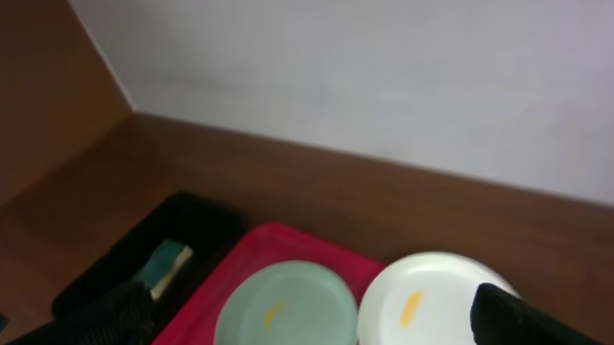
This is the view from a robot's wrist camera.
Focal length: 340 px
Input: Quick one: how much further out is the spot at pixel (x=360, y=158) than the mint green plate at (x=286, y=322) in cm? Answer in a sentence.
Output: The spot at pixel (x=360, y=158) is farther by 23.0cm.
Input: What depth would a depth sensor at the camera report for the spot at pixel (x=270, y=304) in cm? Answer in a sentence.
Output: I'd estimate 47.5cm.
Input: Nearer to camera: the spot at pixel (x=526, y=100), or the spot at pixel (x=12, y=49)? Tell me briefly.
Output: The spot at pixel (x=526, y=100), it seems.
